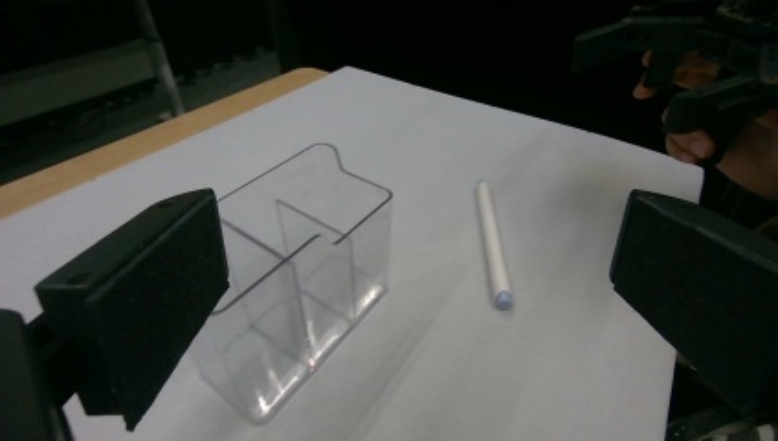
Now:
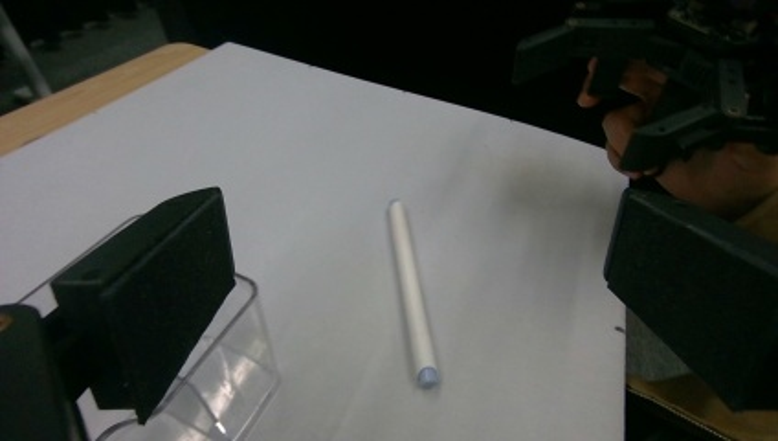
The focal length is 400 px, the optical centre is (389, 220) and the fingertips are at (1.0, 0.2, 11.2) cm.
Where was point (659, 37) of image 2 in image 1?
[708, 30]
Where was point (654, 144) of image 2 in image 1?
[693, 106]
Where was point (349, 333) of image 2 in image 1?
[441, 267]
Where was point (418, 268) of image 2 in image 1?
[498, 230]
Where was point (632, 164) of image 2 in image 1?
[673, 126]
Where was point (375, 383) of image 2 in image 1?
[460, 301]
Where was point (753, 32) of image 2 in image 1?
out of view
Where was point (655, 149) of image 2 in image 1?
[694, 110]
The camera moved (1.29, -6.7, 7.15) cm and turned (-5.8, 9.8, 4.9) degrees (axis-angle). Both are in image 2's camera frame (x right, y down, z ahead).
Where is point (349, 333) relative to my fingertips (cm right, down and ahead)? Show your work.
Match in image 1: (441, 267)
Lens distortion: small
Corrected for the turn = (441, 267) rotated by (5.8, -9.8, -4.9) degrees = (374, 224)
Shift in y = 224 - 333 = -109 px
Pixels from centre = 224 - 220 = 4 px
Depth = (focal length * move down - pixels from centre * move ahead) / shift = (400 * (-6.7) - 4 * 7.15) / (-109) = (-2680 - 28.6) / (-109) = -2708.6 / (-109) = 24.8 cm
Right of the camera = (x - centre x) * depth / focal length = (349 - 389) * 24.8 / 400 = -2.5 cm
Down from the camera = (y - centre y) * depth / focal length = (333 - 220) * 24.8 / 400 = 7.0 cm
From the fingertips = (right, down, depth) - fingertips = (-2.5, 7.0, 24.8) - (1.0, 0.2, 11.2) = (-3.5, 6.8, 13.6) cm
Would the fingertips close on that exact spot? no
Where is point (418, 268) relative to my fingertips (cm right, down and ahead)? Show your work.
Match in image 1: (498, 230)
Lens distortion: small
Corrected for the turn = (498, 230) rotated by (5.8, -9.8, -4.9) degrees = (426, 183)
Shift in y = 183 - 268 = -85 px
Pixels from centre = 183 - 220 = -37 px
Depth = (focal length * move down - pixels from centre * move ahead) / shift = (400 * (-6.7) - (-37) * 7.15) / (-85) = (-2680 - (-264.55)) / (-85) = -2415.45 / (-85) = 28.4 cm
Right of the camera = (x - centre x) * depth / focal length = (418 - 389) * 28.4 / 400 = 2.1 cm
Down from the camera = (y - centre y) * depth / focal length = (268 - 220) * 28.4 / 400 = 3.4 cm
From the fingertips = (right, down, depth) - fingertips = (2.1, 3.4, 28.4) - (1.0, 0.2, 11.2) = (1.1, 3.2, 17.2) cm
Would the fingertips close on that exact spot? no
